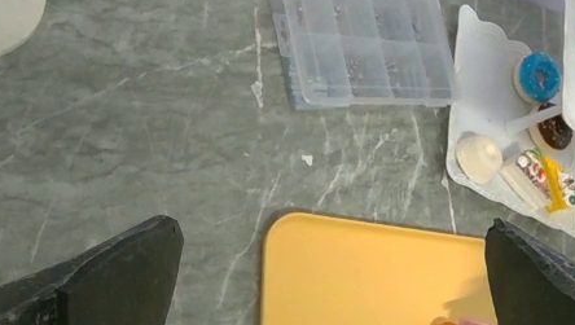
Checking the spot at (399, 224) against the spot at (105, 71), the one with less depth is the spot at (105, 71).
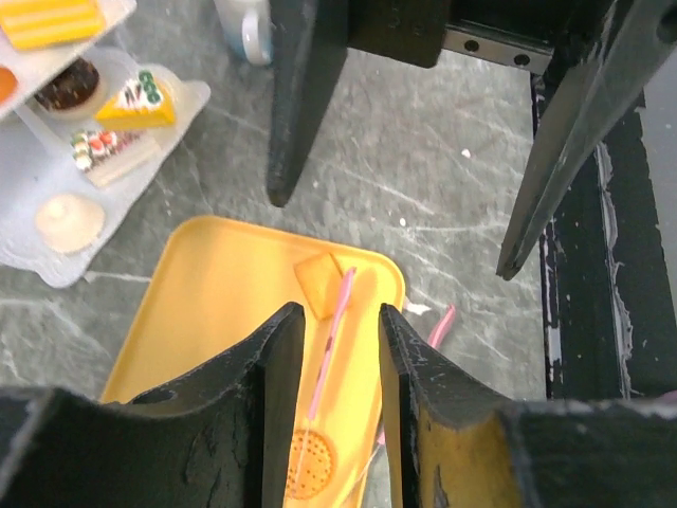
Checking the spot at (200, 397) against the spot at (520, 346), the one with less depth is the spot at (200, 397).
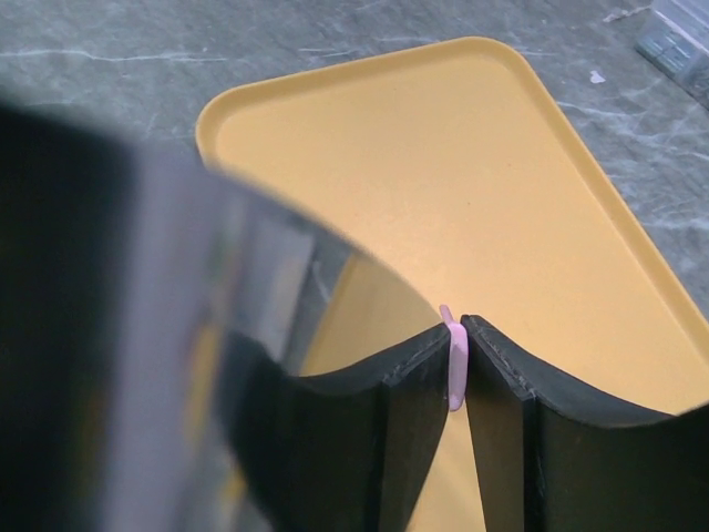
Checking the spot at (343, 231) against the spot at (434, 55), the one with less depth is the spot at (343, 231).
